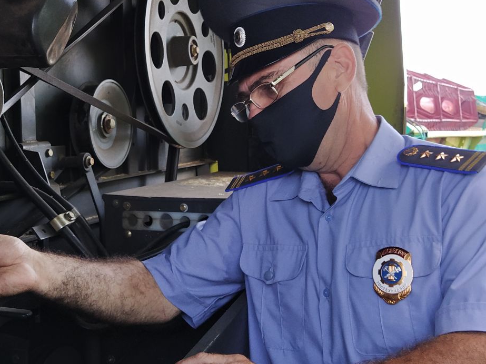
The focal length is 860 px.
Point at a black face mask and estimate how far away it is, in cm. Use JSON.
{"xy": [296, 124], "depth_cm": 134.9}
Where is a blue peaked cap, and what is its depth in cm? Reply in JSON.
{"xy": [280, 11], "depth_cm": 137.4}
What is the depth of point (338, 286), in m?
1.279
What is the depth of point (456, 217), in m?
1.217
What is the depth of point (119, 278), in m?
1.398
